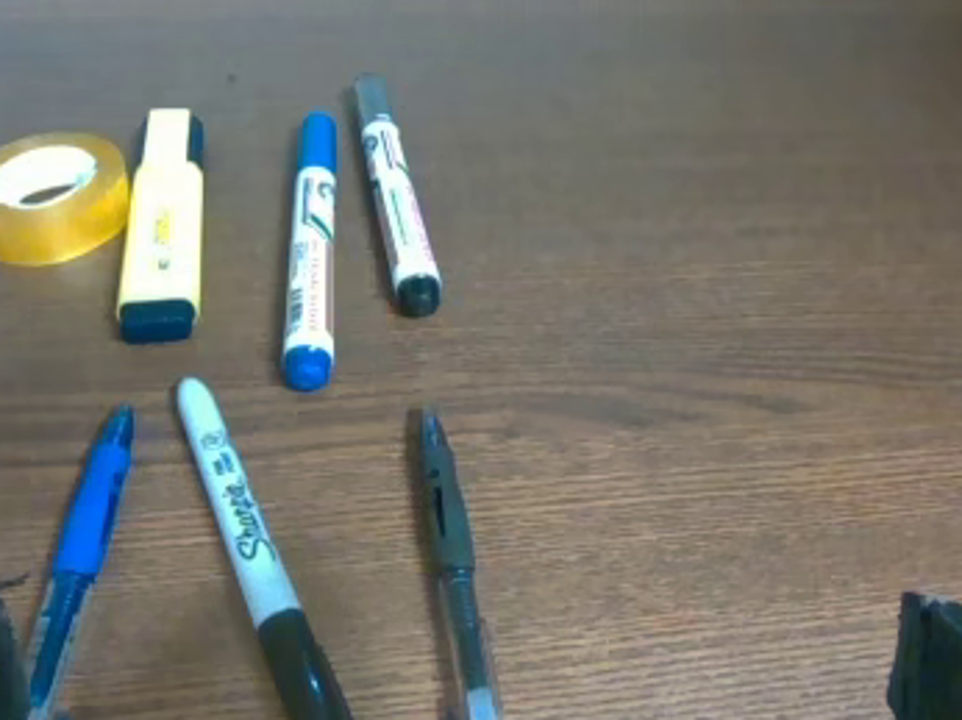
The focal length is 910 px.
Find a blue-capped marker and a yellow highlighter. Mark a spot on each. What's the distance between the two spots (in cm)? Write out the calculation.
Blue-capped marker: at (318, 148), depth ≈ 35.6 cm
Yellow highlighter: at (162, 237), depth ≈ 31.0 cm
Offset across the image ≈ 6.0 cm
Depth offset = 35.6 − 31.0 = 4.6 cm
Straight-line distance = √(offset across the image² + depth offset²) = √(6.0² + 4.6²) = 7.6 cm
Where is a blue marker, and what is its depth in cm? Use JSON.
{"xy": [90, 526], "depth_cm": 24.0}
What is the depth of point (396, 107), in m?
0.409
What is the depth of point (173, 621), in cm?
23.3
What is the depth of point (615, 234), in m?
0.356
